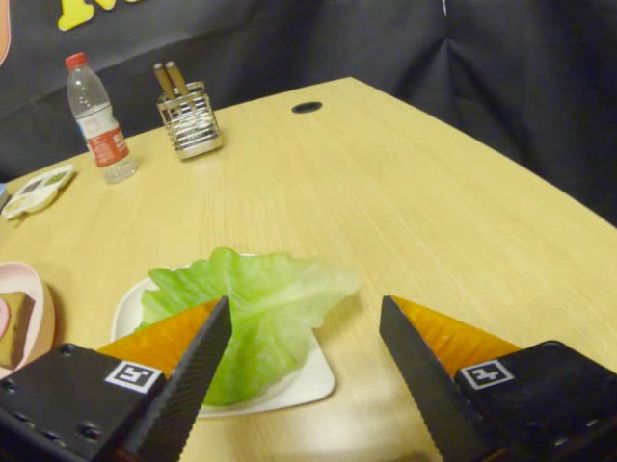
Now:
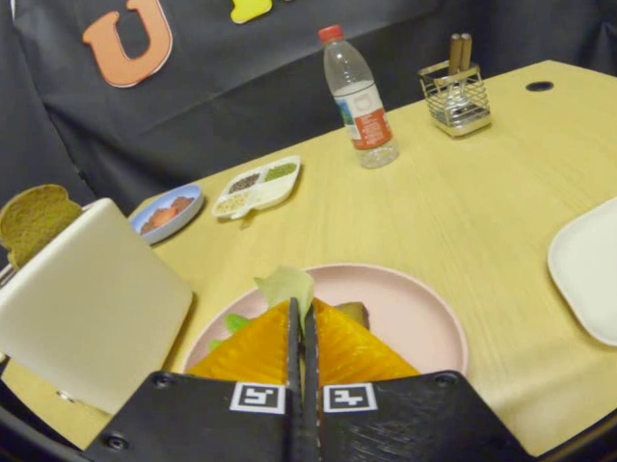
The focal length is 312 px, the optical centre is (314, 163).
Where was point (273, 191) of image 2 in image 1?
[40, 196]
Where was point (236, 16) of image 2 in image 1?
[62, 24]
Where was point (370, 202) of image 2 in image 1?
[84, 215]
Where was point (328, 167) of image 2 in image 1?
[86, 178]
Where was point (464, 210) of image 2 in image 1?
[128, 233]
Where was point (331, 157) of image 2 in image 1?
[94, 168]
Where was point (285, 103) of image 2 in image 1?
hidden
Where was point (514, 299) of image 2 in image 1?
[110, 321]
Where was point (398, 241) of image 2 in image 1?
[78, 252]
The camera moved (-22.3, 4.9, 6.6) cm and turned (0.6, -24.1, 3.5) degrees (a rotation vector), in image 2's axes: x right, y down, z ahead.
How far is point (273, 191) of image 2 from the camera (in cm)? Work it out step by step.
Same point in image 1: (40, 196)
Lens distortion: too large to triangulate
Depth by eye ~ 49.3 cm
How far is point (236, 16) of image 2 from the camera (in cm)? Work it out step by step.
Same point in image 1: (62, 24)
Lens distortion: too large to triangulate
Depth by eye ~ 71.8 cm
